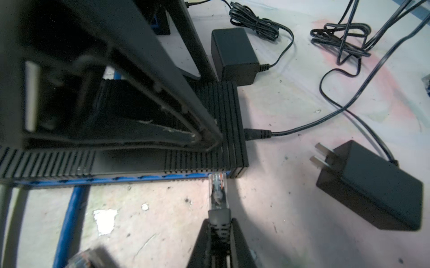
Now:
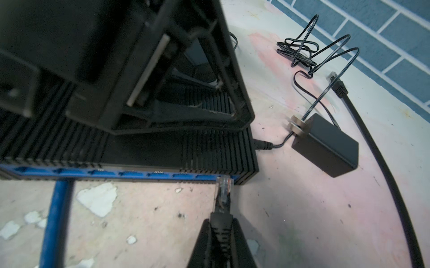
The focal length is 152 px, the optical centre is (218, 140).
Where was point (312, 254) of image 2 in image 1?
out of view
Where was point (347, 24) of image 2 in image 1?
out of view
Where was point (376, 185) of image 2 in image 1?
out of view
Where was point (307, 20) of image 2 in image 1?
out of view
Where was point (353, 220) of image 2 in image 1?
out of view
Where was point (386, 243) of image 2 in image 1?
out of view
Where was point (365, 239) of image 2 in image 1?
out of view
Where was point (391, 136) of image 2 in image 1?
out of view
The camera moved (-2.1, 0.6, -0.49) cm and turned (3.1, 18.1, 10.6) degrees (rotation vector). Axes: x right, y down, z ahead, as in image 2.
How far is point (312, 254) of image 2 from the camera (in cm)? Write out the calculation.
Match in image 1: out of view, so can't triangulate
Depth by eye ≈ 11.0 cm
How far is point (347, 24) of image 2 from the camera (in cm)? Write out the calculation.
Match in image 1: out of view, so can't triangulate
Depth by eye ≈ 32.5 cm
